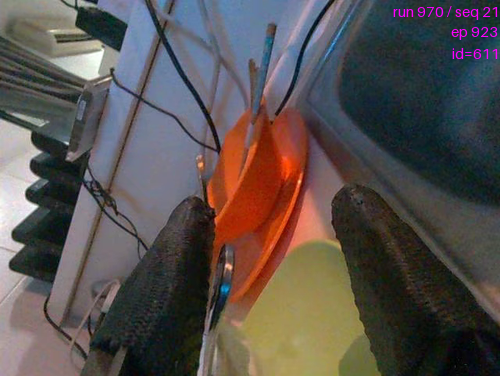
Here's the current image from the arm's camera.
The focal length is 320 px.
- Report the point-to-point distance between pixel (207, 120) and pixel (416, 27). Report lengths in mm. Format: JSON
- {"estimate_mm": 257}
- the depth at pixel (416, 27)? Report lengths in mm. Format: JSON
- {"estimate_mm": 328}
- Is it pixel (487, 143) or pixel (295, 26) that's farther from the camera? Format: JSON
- {"estimate": "pixel (295, 26)"}
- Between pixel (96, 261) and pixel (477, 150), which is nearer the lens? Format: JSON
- {"estimate": "pixel (477, 150)"}
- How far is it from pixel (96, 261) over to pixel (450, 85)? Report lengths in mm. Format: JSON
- {"estimate_mm": 620}
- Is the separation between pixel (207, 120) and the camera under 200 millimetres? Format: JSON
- {"estimate": false}
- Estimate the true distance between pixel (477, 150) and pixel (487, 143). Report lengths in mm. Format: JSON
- {"estimate_mm": 14}
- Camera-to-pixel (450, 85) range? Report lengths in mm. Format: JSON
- {"estimate_mm": 340}
